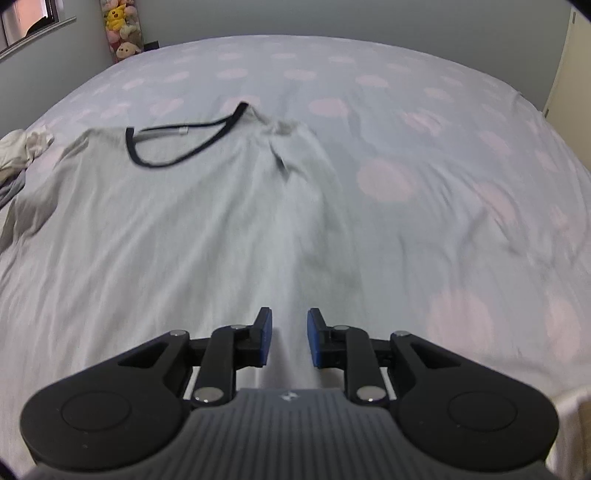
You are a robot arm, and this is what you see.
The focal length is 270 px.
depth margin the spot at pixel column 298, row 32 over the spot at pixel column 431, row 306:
107.6 cm
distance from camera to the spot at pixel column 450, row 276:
22.5 cm
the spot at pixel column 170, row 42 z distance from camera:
143.5 cm
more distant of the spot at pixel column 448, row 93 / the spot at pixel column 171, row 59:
the spot at pixel column 171, row 59
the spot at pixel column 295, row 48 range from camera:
65.9 cm
